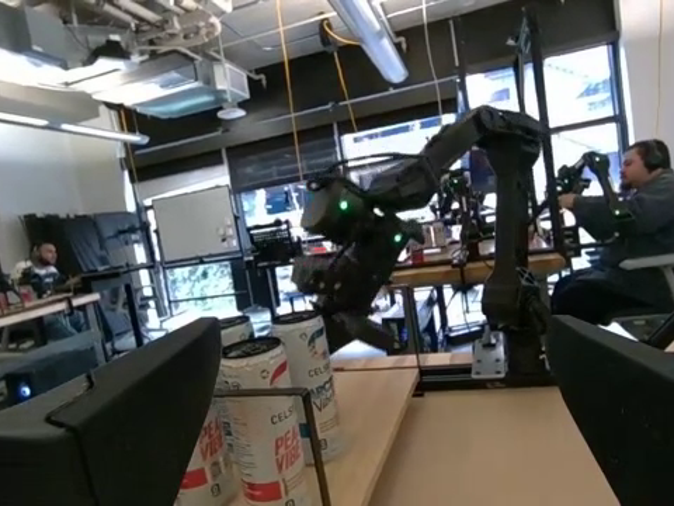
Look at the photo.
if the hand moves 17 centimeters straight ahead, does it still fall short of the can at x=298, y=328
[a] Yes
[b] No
a
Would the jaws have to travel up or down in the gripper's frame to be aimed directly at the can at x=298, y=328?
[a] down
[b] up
a
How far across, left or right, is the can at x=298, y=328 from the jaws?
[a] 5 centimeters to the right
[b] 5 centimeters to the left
b
